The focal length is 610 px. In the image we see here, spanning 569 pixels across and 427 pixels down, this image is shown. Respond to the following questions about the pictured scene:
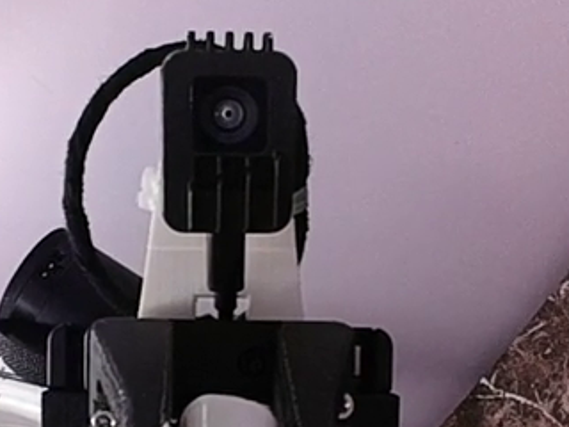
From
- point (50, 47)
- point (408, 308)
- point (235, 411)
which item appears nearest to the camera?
point (235, 411)

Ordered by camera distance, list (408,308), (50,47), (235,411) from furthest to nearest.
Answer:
(408,308), (50,47), (235,411)

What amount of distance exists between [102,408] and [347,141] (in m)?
0.538

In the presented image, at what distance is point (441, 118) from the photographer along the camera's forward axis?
0.658 m

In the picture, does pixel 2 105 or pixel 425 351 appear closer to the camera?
pixel 2 105

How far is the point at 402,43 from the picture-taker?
646mm

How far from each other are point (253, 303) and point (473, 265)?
549mm

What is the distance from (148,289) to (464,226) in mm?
550

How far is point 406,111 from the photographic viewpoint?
653 millimetres

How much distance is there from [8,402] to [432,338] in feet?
1.560

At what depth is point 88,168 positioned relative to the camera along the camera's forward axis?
620 millimetres

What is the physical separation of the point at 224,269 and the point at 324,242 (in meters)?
0.487

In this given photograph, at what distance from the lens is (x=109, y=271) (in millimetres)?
241

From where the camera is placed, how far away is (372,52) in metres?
0.644

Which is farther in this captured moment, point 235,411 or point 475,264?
point 475,264

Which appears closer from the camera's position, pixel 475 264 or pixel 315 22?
pixel 315 22

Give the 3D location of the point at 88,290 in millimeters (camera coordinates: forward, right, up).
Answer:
(233, -78, -30)

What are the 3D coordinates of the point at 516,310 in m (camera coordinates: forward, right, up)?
(0.694, 0.281, -0.110)

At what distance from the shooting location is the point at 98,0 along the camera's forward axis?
607 millimetres

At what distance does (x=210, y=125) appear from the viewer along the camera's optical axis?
0.537ft

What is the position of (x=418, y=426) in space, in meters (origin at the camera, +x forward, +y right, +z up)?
(0.695, 0.166, -0.253)

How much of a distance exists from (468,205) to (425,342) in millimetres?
165

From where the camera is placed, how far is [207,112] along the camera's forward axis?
0.535 ft
